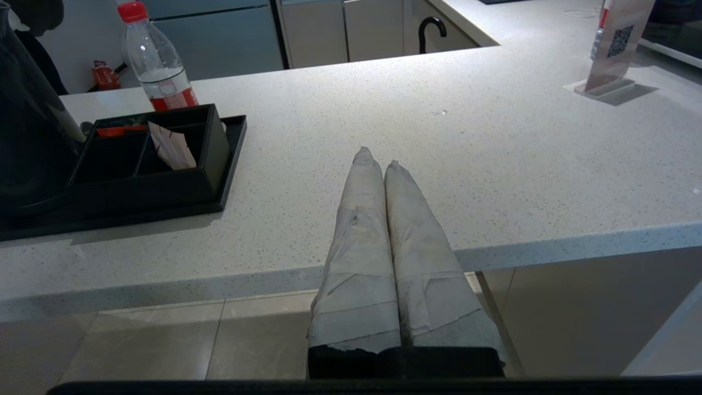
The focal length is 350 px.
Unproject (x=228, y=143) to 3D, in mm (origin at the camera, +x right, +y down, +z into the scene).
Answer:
(-190, -87, 541)

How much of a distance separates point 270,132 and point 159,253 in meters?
0.257

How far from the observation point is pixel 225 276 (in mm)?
354

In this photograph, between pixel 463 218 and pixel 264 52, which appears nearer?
pixel 463 218

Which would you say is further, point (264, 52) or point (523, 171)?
point (264, 52)

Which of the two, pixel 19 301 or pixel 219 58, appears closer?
pixel 19 301

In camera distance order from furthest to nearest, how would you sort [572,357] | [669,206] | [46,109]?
1. [572,357]
2. [46,109]
3. [669,206]

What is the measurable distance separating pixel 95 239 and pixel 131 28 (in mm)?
276

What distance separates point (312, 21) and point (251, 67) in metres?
0.438

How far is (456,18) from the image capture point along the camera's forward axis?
101.3 centimetres

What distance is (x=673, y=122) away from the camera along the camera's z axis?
1.541ft

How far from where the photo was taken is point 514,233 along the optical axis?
1.138 ft

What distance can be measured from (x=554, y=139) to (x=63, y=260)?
0.618m

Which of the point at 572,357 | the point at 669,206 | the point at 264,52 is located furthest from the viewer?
the point at 264,52

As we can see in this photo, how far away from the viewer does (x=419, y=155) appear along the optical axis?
1.536 ft

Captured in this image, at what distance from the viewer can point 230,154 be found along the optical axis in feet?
1.683

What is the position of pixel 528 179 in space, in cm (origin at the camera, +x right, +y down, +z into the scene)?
(20.8, -2.4, 40.9)

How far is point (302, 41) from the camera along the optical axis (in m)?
1.773

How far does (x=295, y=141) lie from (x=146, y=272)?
0.883ft

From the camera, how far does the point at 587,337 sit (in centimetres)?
63.6

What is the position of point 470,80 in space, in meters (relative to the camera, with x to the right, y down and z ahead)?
(0.217, -0.216, 0.634)

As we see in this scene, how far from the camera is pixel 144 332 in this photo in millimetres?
1264

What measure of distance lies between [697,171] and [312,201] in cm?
44.4
